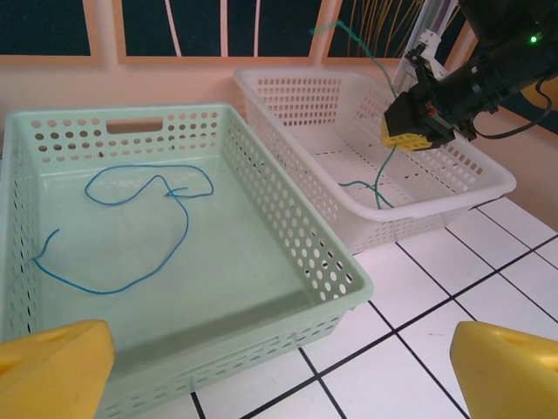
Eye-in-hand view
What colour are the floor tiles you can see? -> The floor tiles are white.
Tell me the distance from the viewpoint to pixel <152, 371>. (Unit: m) A rough figure will do. Reply in plain English. -> 0.20 meters or so.
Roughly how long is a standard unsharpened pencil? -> About 19 cm
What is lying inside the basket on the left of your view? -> A thin blue cord
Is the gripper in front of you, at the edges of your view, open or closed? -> Open
